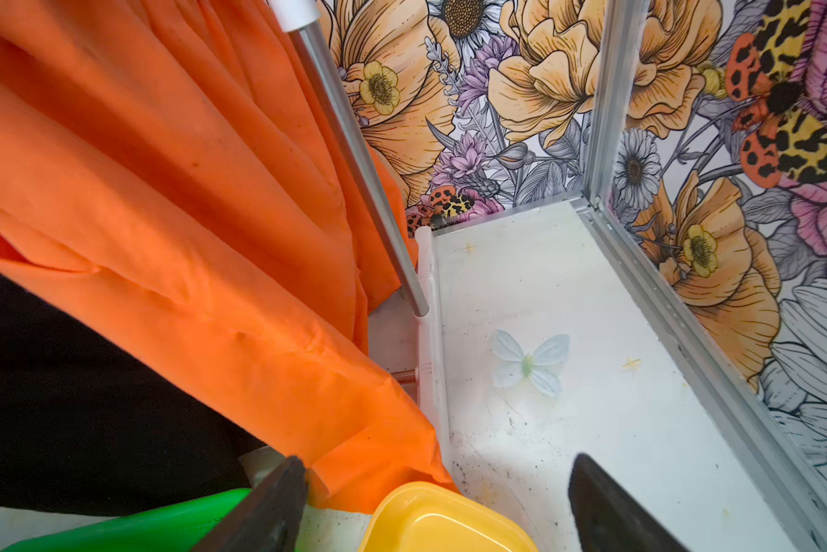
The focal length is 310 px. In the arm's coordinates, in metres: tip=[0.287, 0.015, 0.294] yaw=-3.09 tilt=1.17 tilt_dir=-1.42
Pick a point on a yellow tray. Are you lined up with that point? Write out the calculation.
Yellow tray: pixel (427, 522)
Spot straight below the gripper: (503, 537)
Offset right in the picture ≈ -0.080 m
Offset up in the picture ≈ 0.014 m
Picture right, in the arm's axes = (cos(yaw), sin(yaw)) = (cos(-3.09), sin(-3.09)) = (-0.999, -0.052)
Picture up, in the arm's axes = (-sin(yaw), cos(yaw)) = (0.052, -0.999)
Move = offset right * picture right + offset up * picture up = -0.080 * (-0.999, -0.052) + 0.014 * (0.052, -0.999) = (0.081, -0.010) m
New position = tip + move = (0.287, 0.015) + (0.081, -0.010) = (0.368, 0.005) m
Distance to move = sqrt(0.081^2 + (-0.010)^2) = 0.082 m
Lined up (within 0.02 m)? 0.082 >= 0.02, so no
